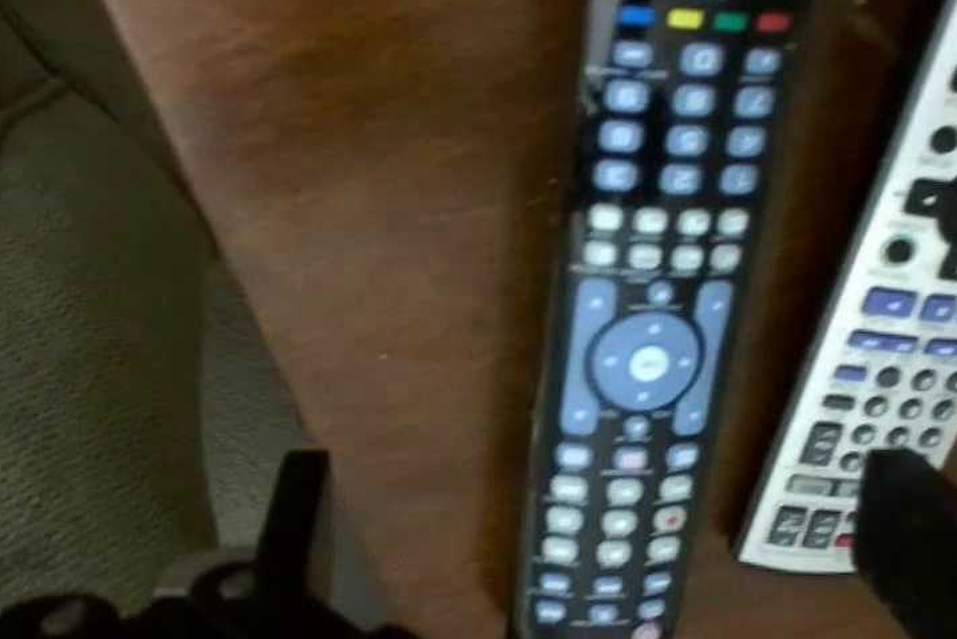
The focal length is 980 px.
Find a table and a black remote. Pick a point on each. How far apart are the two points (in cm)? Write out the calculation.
Table: at (396, 271), depth ≈ 24.9 cm
Black remote: at (660, 271), depth ≈ 23.2 cm
Gap across the image ≈ 6.3 cm
Depth gap = 24.9 - 23.2 = 1.7 cm
Distance = sqrt(gap across the image^2 + depth gap^2) = sqrt(6.3^2 + 1.7^2) = 6.5 cm
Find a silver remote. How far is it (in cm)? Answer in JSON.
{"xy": [952, 271], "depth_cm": 24.9}
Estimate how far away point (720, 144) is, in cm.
22.0
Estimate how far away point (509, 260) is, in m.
0.251
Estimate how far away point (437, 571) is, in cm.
29.5
